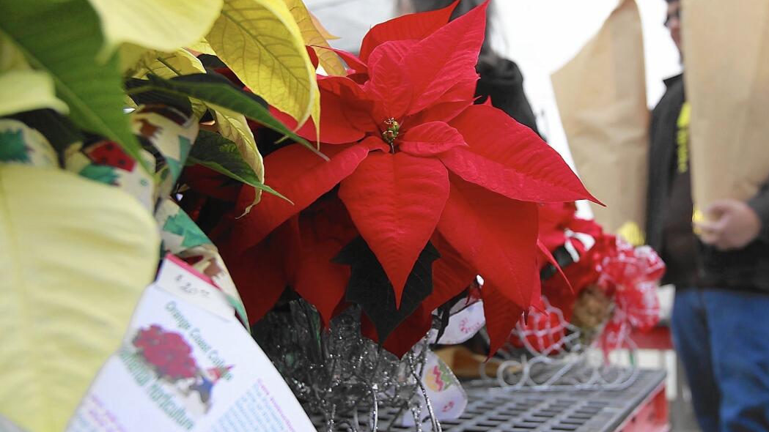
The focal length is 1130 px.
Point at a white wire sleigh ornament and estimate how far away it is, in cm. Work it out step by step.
Pixel: (585, 318)
Edges: (528, 386), (645, 246)
Size in pixels = √((645 - 528)² + (386 - 246)²) = 182 px
Real size ≈ 28.5 cm
Depth = focal length · real size / size in pixels = 1130 · 28.5 / 182 = 177.0 cm
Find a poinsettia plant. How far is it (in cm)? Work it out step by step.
Pixel: (401, 192)
Edges: (254, 318), (491, 107)
Size in pixels = √((491 - 254)² + (318 - 107)²) = 317 px
Real size ≈ 28.0 cm
Depth = focal length · real size / size in pixels = 1130 · 28.0 / 317 = 99.8 cm
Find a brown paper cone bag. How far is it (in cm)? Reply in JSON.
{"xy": [748, 75], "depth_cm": 227.8}
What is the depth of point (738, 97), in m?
2.290
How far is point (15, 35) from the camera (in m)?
0.802
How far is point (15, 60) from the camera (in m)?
0.806
